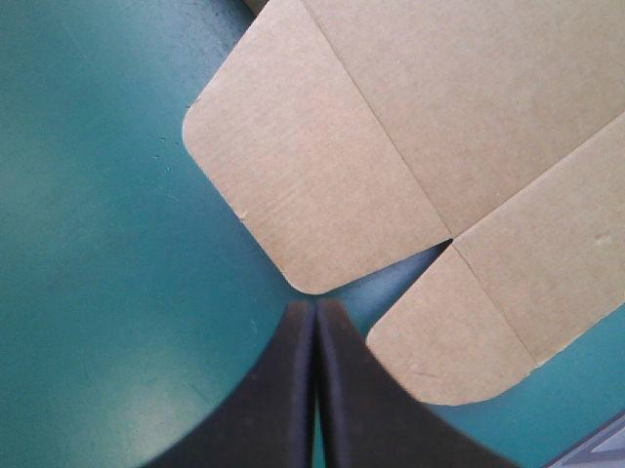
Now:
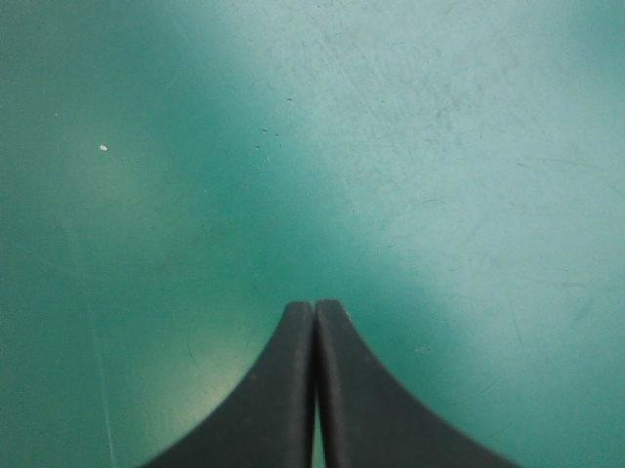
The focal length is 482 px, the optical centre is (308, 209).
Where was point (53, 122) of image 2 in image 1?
out of view
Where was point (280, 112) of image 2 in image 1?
[180, 120]
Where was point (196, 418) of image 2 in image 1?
[97, 446]
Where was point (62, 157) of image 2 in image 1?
out of view
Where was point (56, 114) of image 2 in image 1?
out of view
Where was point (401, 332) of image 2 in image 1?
hidden
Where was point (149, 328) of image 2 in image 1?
[41, 353]
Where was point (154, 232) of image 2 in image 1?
[44, 250]
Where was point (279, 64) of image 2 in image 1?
[177, 71]
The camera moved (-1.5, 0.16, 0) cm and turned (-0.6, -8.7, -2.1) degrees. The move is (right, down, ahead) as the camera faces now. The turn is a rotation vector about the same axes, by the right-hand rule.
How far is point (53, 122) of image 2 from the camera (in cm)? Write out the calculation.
Same point in image 1: out of view, so can't triangulate
Depth by eye ~ 38.9 cm
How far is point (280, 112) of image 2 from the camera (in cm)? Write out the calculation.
Same point in image 1: (180, 120)
Lens distortion: small
Corrected for the turn = (180, 120) rotated by (0.6, 8.7, 2.1) degrees = (259, 114)
Parallax in x = 259 - 280 = -21 px
Pixels from centre = 259 - 308 = -49 px
Depth = (focal length * move right - pixels from centre * move ahead) / parallax = (482 * (-1.5) - (-49) * 0) / (-21) = (-723 - 0) / (-21) = -723 / (-21) = 34.4 cm
